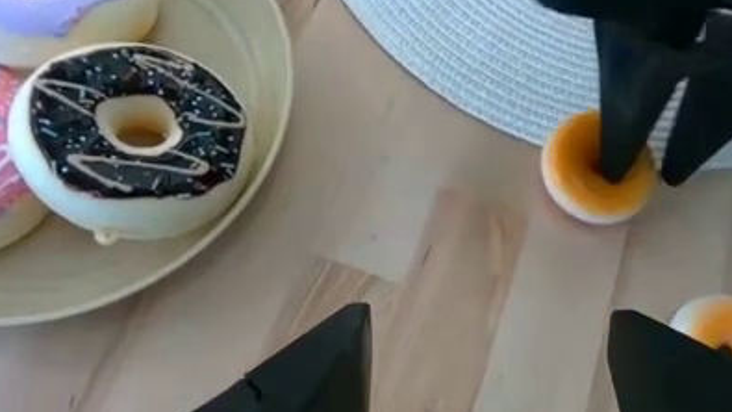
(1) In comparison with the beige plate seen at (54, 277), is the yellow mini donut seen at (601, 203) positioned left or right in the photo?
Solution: Right
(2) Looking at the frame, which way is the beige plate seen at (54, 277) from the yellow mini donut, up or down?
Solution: Down
